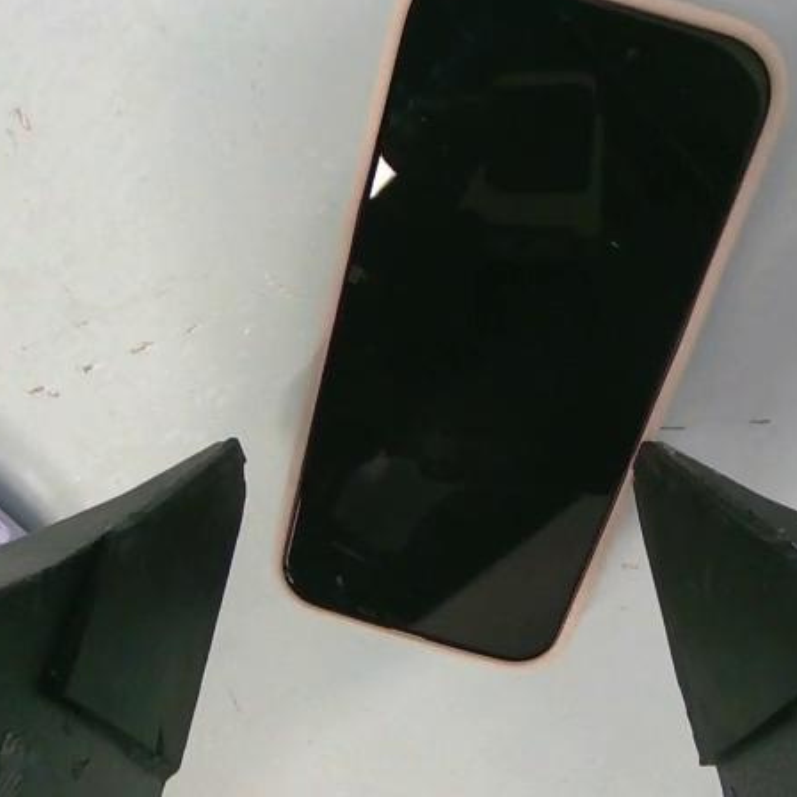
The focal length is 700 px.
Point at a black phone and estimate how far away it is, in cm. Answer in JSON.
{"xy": [571, 125], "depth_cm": 13.9}
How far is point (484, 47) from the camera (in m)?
0.136
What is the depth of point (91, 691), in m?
0.085
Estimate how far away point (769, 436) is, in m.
0.158
